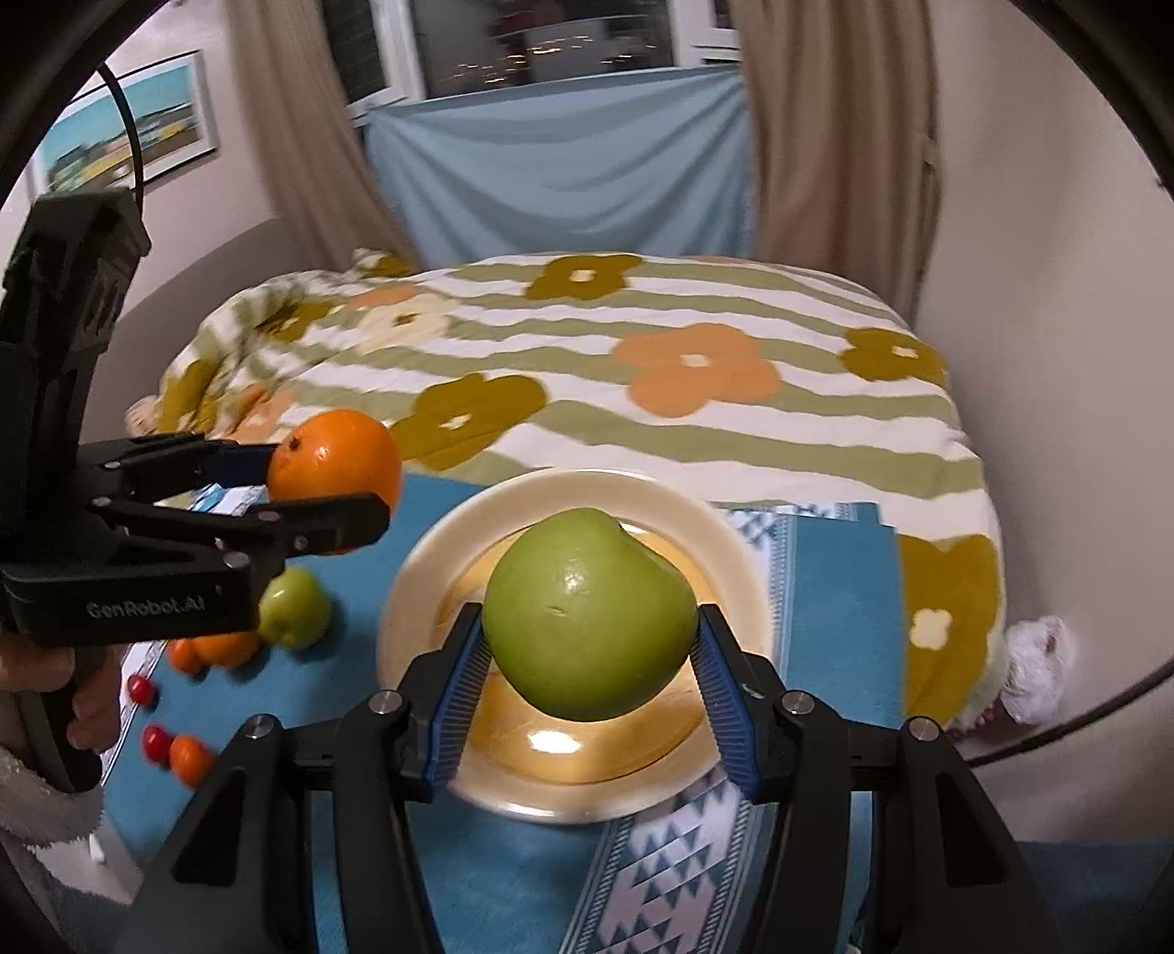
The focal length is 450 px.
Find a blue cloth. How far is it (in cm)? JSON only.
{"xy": [617, 160], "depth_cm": 109.9}
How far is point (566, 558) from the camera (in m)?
0.10
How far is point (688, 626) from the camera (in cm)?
10.4
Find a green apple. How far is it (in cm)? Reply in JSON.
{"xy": [588, 621], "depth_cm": 9.4}
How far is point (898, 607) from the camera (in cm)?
21.1
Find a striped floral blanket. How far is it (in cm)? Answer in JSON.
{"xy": [731, 382], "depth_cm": 68.1}
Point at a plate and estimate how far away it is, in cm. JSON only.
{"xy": [536, 766], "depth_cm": 18.9}
